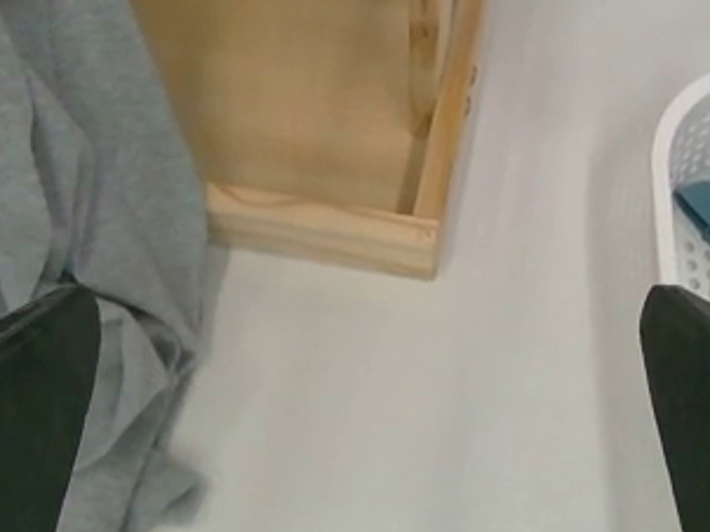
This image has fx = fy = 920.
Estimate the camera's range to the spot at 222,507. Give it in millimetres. 503 mm
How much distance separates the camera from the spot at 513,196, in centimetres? 56.4 cm
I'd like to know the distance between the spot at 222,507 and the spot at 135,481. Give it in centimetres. 4.8 cm
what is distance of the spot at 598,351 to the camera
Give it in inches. 20.6 in
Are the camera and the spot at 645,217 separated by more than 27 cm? yep
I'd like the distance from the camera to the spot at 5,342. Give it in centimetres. 11.7 cm
